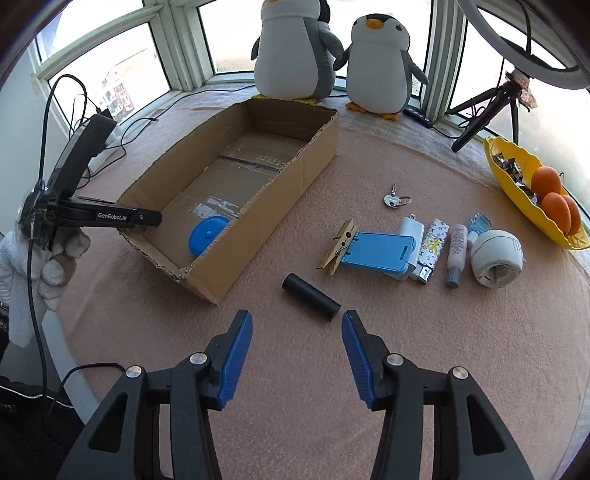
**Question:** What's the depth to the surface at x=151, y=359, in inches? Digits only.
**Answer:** 7.0

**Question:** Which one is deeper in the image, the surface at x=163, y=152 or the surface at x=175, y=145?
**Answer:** surface at x=163, y=152

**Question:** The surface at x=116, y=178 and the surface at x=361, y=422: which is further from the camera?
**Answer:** surface at x=116, y=178

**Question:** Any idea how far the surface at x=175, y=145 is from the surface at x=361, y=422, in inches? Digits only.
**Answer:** 14.2

